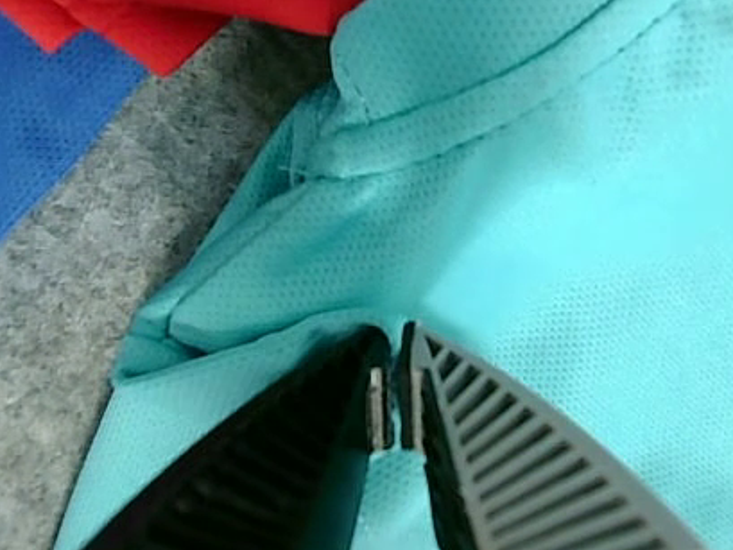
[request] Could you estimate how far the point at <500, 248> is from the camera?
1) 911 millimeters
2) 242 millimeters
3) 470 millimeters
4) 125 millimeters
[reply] 4) 125 millimeters
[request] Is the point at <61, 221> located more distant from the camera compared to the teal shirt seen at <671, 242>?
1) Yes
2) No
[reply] 1) Yes
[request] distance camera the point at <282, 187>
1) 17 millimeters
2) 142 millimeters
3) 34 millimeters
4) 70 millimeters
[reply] 2) 142 millimeters
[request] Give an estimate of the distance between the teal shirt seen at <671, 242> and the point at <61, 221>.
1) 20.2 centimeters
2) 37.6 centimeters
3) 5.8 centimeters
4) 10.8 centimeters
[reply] 4) 10.8 centimeters
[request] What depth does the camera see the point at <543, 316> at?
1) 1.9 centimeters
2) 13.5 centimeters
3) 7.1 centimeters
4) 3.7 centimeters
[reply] 2) 13.5 centimeters
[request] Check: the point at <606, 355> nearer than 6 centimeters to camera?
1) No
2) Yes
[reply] 1) No
